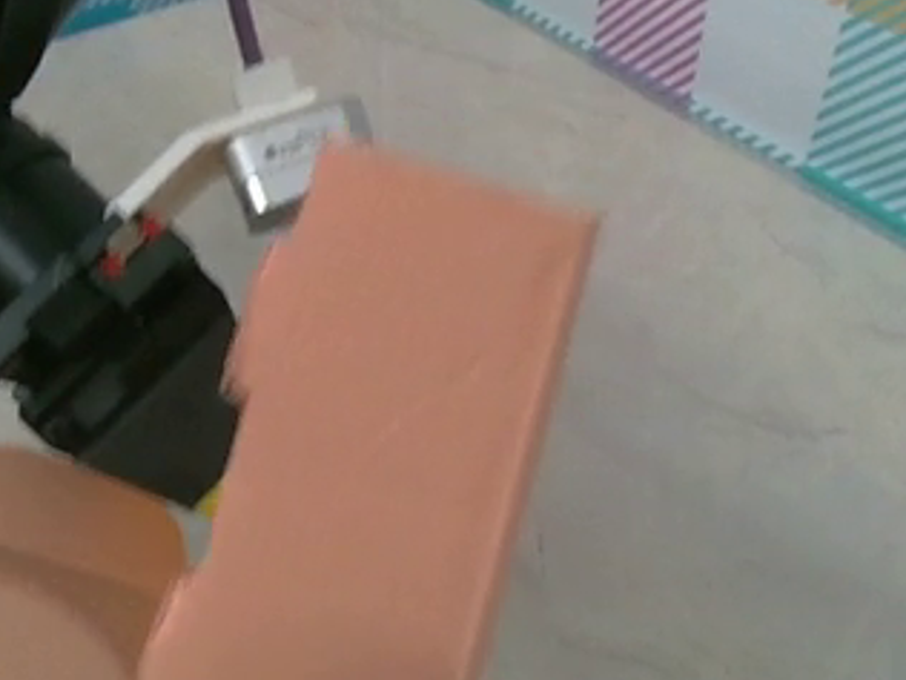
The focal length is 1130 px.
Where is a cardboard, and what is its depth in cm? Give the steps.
Position in the image: (313, 661)
Endpoints: (223, 492), (506, 566)
Size in pixels = √((506 − 223)² + (566 − 492)²) = 293 px
Actual size ≈ 3.8 cm
Distance from the camera = focal length × actual size / size in pixels = 1130 × 3.8 / 293 = 14.7 cm
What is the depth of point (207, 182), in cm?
33.5
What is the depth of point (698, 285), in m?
0.53
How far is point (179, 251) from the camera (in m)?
0.30
